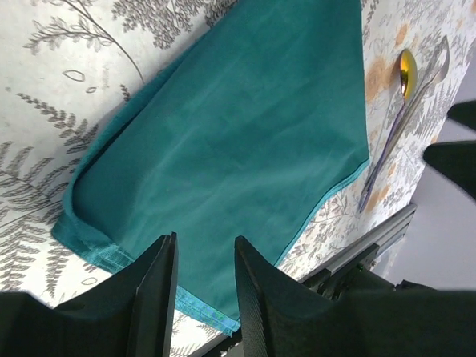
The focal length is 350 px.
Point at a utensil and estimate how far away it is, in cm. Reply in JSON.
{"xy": [443, 46], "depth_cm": 44.1}
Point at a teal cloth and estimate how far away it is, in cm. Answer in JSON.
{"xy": [222, 156], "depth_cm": 21.7}
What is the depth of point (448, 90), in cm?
54.8
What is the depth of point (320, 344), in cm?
4.5
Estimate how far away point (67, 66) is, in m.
0.14
